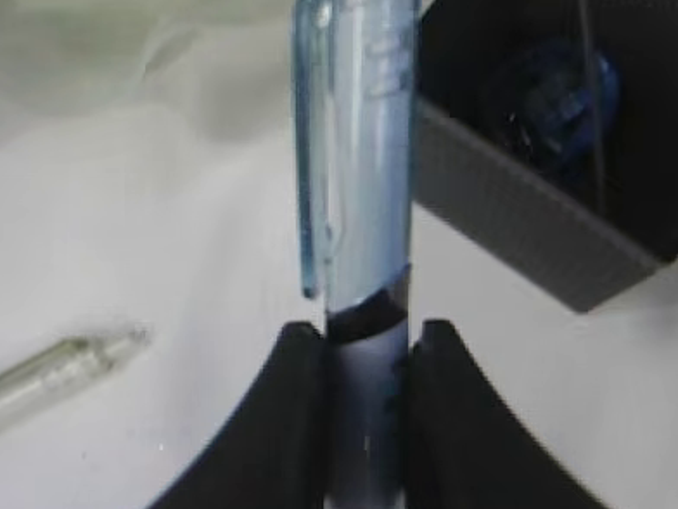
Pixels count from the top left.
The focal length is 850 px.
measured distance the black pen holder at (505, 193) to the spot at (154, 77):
156 mm
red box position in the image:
No red box in view
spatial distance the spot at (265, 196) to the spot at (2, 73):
90 mm
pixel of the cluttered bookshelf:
No cluttered bookshelf visible
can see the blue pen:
Yes
